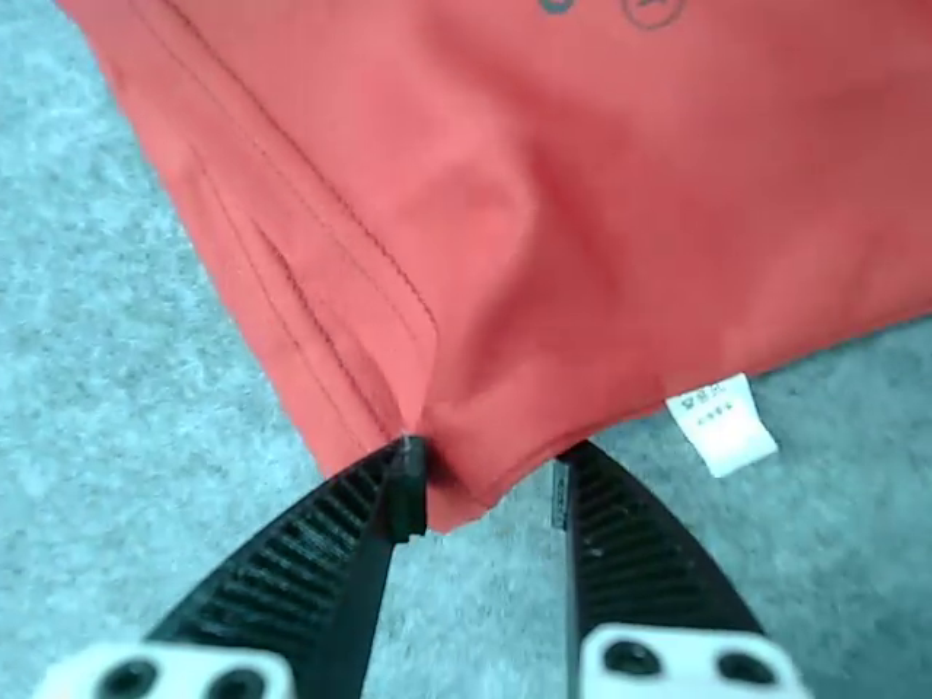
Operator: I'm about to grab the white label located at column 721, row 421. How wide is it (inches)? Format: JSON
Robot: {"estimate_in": 0.6}
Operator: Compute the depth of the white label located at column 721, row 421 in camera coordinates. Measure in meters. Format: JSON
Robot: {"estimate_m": 0.140}
